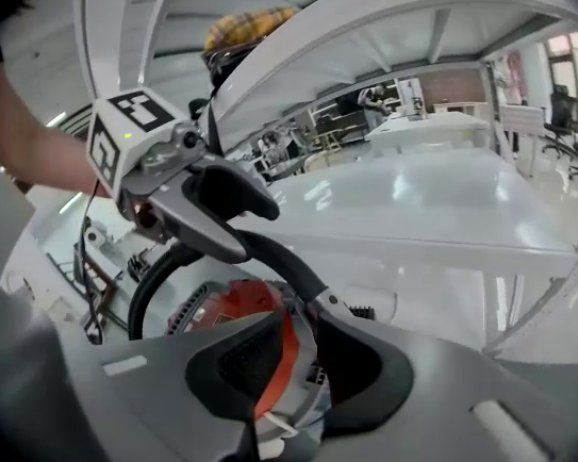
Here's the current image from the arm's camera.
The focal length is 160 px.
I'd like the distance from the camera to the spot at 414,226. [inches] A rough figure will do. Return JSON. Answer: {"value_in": 10}
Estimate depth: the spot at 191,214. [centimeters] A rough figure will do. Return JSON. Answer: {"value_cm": 12}
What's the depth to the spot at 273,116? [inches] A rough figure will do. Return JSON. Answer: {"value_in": 29}
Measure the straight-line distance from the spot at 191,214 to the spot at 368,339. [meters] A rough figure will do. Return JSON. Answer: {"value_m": 0.14}
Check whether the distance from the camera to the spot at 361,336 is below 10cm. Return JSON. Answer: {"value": true}
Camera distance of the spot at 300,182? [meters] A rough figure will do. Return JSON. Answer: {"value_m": 0.85}
